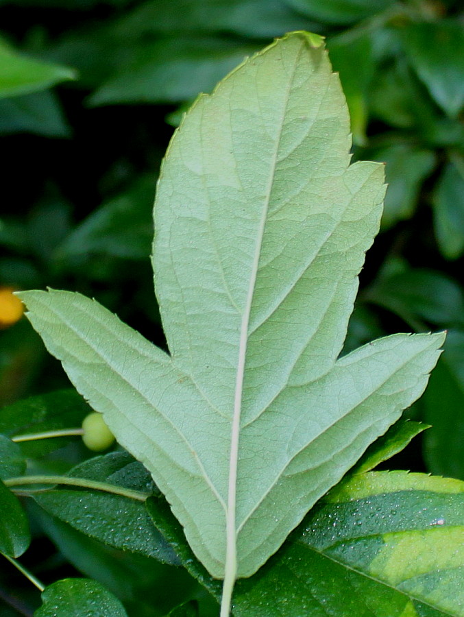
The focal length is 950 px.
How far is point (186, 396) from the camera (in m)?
0.138
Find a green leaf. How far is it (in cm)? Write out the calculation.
Position in the image: (247, 312)
Edges: (214, 576), (288, 37)
Size in the image = √((288 − 214)² + (576 − 37)²) = 544 px
True size ≈ 7.9 cm
Distance = focal length × true size / size in the image = 950 × 7.9 / 544 = 13.8 cm
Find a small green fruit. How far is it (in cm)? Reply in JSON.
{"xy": [96, 432], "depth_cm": 16.1}
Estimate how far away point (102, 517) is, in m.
0.147
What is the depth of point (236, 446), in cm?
13.7
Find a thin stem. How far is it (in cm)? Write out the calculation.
Position in the image: (76, 482)
Edges: (5, 480), (149, 493)
Size in the image = √((149 − 5)² + (493 − 480)²) = 145 px
True size ≈ 2.3 cm
Distance = focal length × true size / size in the image = 950 × 2.3 / 145 = 15.1 cm
